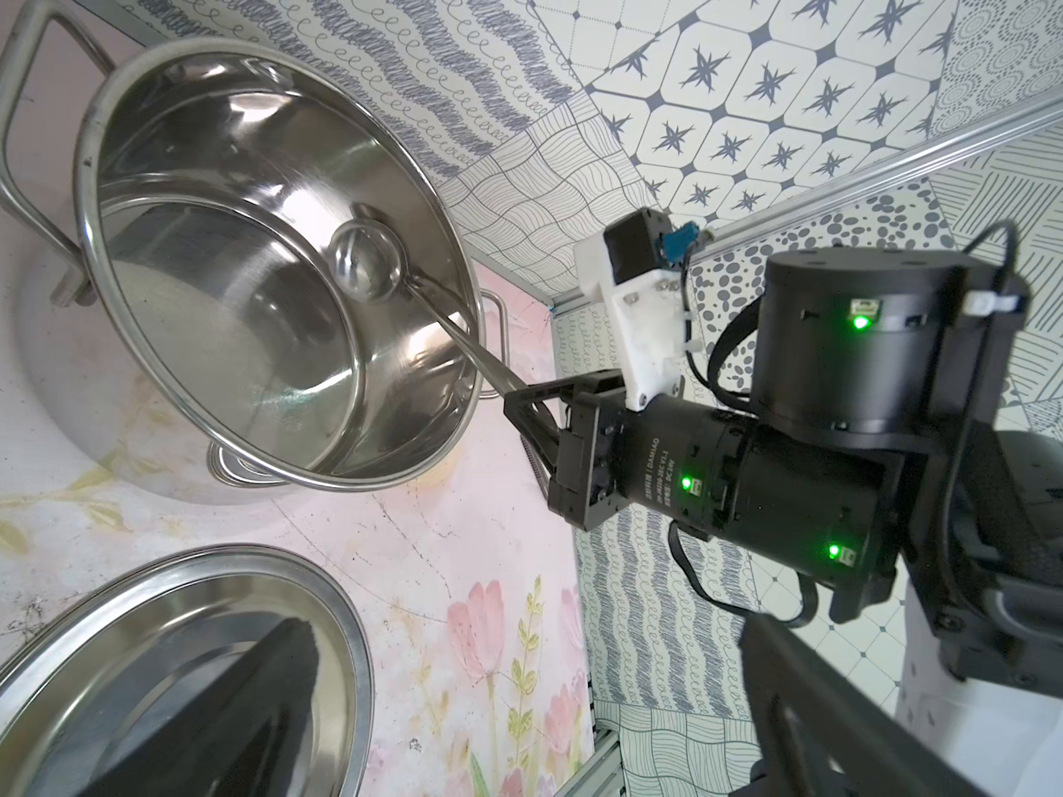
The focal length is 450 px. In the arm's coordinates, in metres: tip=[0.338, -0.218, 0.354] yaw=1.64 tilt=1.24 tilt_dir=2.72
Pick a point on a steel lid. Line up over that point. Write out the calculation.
Steel lid: at (107, 673)
Spot straight below the gripper: (79, 655)
Gap right in the picture ≈ 0.016 m
Gap up in the picture ≈ -0.009 m
Picture right, in the arm's axes = (cos(yaw), sin(yaw)) = (cos(1.64), sin(1.64)) = (-0.069, 0.998)
Picture up, in the arm's axes = (-sin(yaw), cos(yaw)) = (-0.998, -0.069)
Move = gap right × picture right + gap up × picture up = 0.016 × (-0.069, 0.998) + (-0.009) × (-0.998, -0.069) = (0.008, 0.017) m
New position = tip + move = (0.338, -0.218) + (0.008, 0.017) = (0.346, -0.201) m
Length of the move = √(0.008² + 0.017²) = 0.019 m
Lined up before the move (within 0.02 m)? 0.019 < 0.02, so yes
